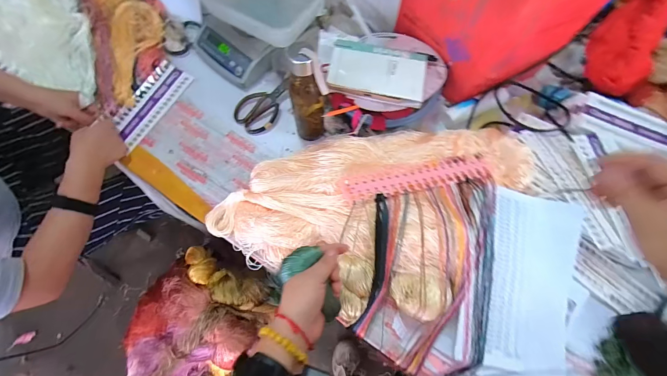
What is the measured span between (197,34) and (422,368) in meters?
0.891

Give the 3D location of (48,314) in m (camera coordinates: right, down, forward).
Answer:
(-1.010, 0.447, 1.051)

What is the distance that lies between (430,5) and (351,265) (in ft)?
1.821

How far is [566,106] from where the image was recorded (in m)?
0.654

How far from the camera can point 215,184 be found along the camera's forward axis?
24.53 inches

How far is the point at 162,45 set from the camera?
2.479ft

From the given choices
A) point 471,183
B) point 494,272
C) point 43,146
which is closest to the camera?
point 494,272

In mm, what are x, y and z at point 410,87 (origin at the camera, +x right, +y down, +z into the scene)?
(158, -207, 610)

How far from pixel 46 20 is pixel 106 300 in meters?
0.909

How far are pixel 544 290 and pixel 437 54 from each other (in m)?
0.532

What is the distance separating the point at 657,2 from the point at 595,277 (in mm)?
647

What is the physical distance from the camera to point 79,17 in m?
0.727

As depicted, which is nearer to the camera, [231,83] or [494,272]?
[494,272]

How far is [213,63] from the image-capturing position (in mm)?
721

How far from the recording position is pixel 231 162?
2.140 ft

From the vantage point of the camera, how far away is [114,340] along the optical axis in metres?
1.085

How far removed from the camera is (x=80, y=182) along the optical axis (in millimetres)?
541

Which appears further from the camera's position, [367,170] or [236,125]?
[236,125]

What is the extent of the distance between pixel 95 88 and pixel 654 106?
128.6 centimetres

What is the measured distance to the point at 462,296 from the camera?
1.576 feet

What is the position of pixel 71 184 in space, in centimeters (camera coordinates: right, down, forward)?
(-46.7, -0.6, 53.0)

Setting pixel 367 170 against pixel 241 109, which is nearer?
pixel 367 170

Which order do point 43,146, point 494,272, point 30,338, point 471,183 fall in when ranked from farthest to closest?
point 30,338 > point 43,146 > point 471,183 > point 494,272
